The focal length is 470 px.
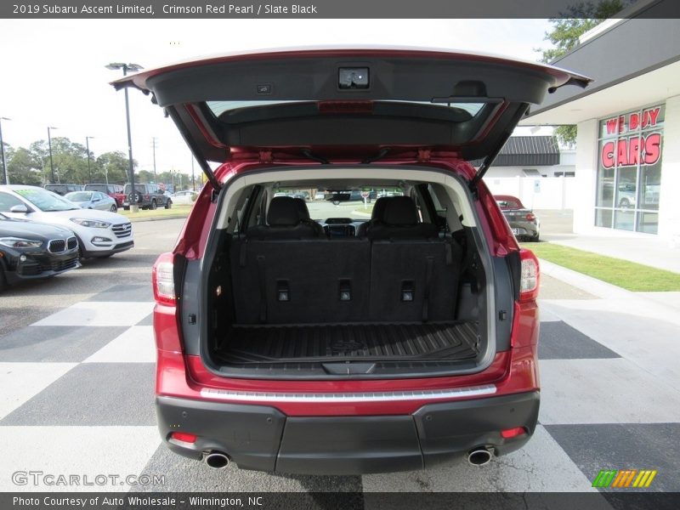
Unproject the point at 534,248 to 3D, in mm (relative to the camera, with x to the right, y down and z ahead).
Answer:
(4548, -149, 11031)

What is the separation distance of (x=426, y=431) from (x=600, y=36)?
11.0 m

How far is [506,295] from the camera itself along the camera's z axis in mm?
2211

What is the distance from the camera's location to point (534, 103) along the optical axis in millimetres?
2016

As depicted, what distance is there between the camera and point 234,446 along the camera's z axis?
1959mm

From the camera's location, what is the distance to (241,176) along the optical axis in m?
2.40

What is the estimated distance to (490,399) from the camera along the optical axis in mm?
2004

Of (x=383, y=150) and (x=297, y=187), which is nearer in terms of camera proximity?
(x=383, y=150)

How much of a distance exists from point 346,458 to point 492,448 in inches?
25.7

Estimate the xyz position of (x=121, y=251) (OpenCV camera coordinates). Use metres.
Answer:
(-4.28, -0.07, 9.21)

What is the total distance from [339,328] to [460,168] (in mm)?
1236

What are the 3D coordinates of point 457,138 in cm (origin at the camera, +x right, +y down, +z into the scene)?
(64, -63, 255)

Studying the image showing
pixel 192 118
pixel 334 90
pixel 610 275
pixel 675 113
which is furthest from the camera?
pixel 675 113

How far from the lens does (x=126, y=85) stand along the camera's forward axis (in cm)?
205

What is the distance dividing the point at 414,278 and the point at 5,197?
8438mm

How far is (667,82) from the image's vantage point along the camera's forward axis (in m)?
9.49

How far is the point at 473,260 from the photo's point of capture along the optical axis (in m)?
2.88

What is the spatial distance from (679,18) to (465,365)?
8497 millimetres

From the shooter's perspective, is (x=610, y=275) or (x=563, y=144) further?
(x=563, y=144)

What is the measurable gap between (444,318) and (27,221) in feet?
23.5

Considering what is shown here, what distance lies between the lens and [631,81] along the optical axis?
941 cm

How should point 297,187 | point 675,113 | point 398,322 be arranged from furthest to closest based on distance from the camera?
point 675,113, point 297,187, point 398,322

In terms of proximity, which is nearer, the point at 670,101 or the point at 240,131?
the point at 240,131
